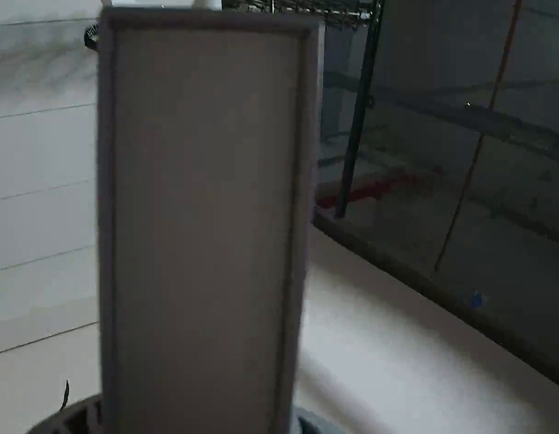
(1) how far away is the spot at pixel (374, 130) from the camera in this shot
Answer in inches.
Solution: 131.0 in.
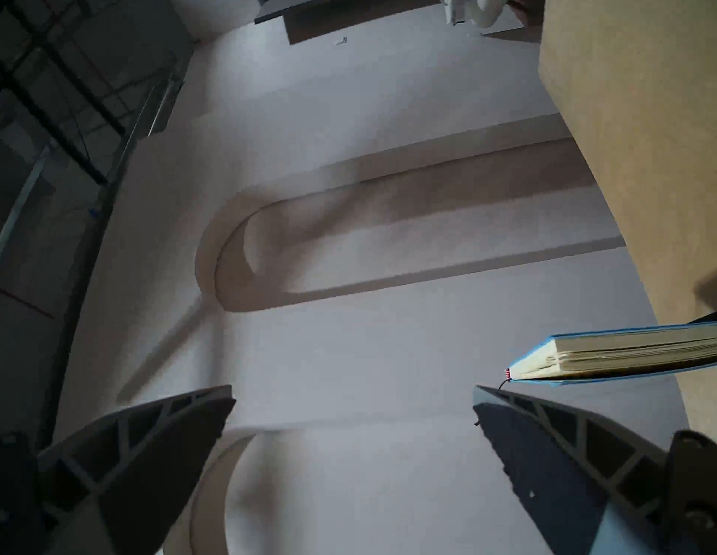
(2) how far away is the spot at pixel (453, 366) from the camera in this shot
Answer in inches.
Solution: 50.0 in.
